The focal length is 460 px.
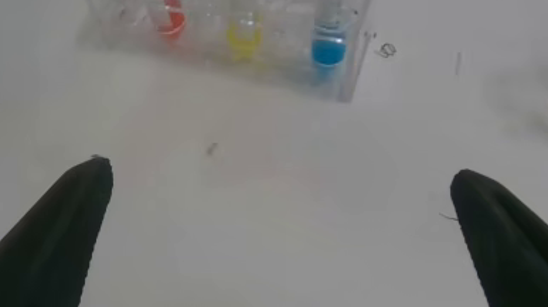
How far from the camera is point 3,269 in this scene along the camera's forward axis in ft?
0.255

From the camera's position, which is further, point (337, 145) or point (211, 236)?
point (337, 145)

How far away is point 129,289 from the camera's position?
0.331 meters

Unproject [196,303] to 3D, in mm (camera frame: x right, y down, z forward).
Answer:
(-57, 110, 324)

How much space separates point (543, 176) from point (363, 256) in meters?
0.156

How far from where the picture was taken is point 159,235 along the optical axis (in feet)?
1.159

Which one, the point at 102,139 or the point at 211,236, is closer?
the point at 211,236

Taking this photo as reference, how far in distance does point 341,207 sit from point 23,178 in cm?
27.4

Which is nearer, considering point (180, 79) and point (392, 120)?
point (392, 120)

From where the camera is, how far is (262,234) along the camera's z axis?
0.351 meters

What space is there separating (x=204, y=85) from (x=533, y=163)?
0.282 meters

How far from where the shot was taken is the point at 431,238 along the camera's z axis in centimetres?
34.5

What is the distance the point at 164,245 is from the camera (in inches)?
13.73

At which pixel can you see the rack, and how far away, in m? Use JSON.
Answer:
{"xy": [201, 21], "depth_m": 0.445}

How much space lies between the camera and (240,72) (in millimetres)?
434

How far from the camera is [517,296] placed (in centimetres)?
9.2

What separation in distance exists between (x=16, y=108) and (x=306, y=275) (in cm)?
31.6

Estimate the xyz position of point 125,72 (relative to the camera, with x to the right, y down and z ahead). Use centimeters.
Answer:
(-14.3, -7.7, 44.2)
